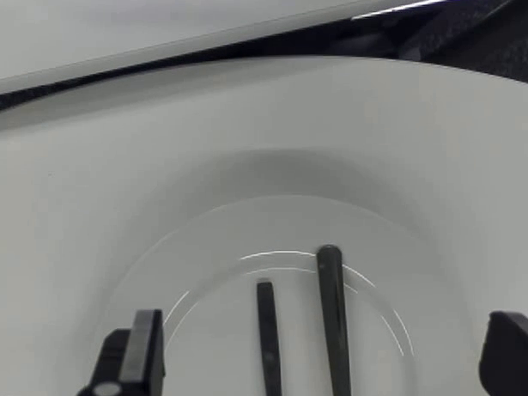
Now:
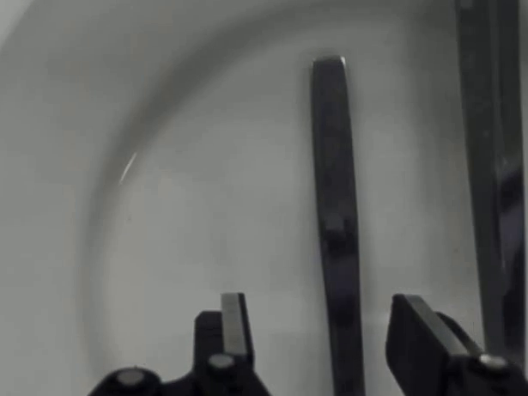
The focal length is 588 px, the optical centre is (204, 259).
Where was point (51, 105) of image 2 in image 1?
[138, 305]
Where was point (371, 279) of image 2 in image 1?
[286, 382]
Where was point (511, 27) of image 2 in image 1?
[341, 278]
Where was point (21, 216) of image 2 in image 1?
hidden
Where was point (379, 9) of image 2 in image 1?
[287, 263]
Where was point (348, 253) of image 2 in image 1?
[276, 371]
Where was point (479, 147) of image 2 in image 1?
[330, 326]
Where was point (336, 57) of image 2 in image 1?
[269, 282]
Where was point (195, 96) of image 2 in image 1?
[204, 298]
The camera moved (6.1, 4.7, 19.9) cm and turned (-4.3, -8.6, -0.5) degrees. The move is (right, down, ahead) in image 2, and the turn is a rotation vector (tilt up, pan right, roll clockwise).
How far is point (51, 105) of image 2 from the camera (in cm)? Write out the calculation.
In image 1: (138, 305)
Lens distortion: small
Without the rotation = (138, 305) rotated by (4.3, 8.6, 0.5) degrees = (226, 260)
Disparity in x = 226 - 51 = 175 px
Pixels from centre = 226 - 204 = 22 px
Depth = (focal length · move right - pixels from centre · move ahead) / disparity = (588 · 6.1 - 22 · 19.9) / 175 = (3586.8 - 437.8) / 175 = 3149 / 175 = 18.0 cm
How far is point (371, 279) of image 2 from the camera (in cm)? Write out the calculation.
In image 1: (286, 382)
Lens distortion: small
Without the rotation = (286, 382) rotated by (4.3, 8.6, 0.5) degrees = (376, 341)
Disparity in y = 341 - 279 = 62 px
Pixels from centre = 341 - 259 = 82 px
Depth = (focal length · move down - pixels from centre · move ahead) / disparity = (588 · 4.7 - 82 · 19.9) / 62 = (2763.6 - 1631.8) / 62 = 1131.8 / 62 = 18.3 cm
